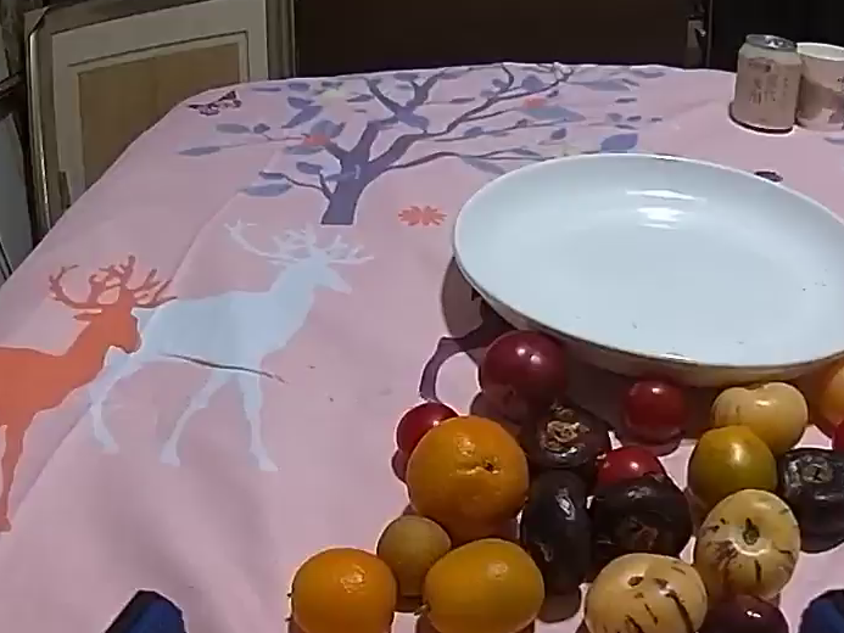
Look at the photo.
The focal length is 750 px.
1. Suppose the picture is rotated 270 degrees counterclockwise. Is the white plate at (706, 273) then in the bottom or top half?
bottom
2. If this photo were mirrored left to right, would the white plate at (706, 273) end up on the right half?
no
